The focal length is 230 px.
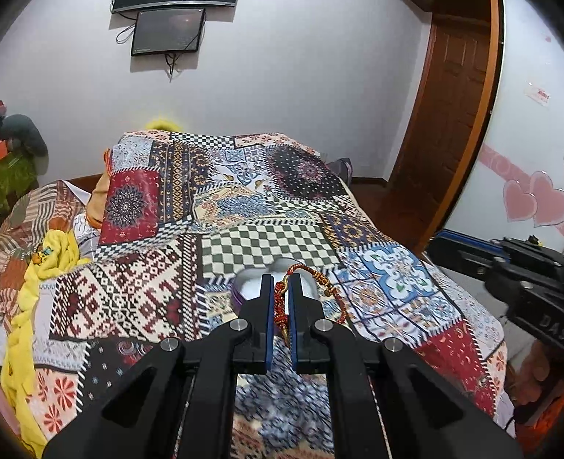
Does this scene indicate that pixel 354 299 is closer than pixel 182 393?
No

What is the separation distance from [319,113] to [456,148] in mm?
1137

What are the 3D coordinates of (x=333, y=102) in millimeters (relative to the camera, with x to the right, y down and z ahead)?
(384, -952, 1464)

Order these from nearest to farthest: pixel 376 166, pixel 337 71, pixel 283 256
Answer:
pixel 283 256, pixel 337 71, pixel 376 166

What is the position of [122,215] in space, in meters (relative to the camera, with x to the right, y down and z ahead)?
(-0.391, -0.032, 0.449)

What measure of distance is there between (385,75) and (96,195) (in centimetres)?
207.5

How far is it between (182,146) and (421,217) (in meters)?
1.894

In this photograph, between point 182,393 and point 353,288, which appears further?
point 353,288

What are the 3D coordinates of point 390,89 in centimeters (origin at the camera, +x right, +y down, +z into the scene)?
(95.5, -121.9, 152.6)

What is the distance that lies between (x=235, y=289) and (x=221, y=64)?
1.351 metres

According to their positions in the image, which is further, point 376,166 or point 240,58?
point 376,166

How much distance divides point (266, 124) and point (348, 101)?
0.685 meters

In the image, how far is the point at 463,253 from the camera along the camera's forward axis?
9.8cm

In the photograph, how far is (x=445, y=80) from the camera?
1215 mm

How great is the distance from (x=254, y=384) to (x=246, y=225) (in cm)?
24.2

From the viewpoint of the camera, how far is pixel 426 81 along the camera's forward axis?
1.401 m

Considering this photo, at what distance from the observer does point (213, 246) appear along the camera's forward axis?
11.94 inches

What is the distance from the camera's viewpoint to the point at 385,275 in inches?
13.18

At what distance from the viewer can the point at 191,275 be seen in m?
0.269

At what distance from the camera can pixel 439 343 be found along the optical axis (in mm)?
210

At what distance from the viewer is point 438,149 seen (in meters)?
1.462

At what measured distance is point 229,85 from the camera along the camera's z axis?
1146 millimetres

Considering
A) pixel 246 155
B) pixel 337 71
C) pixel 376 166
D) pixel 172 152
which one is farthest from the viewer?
pixel 376 166
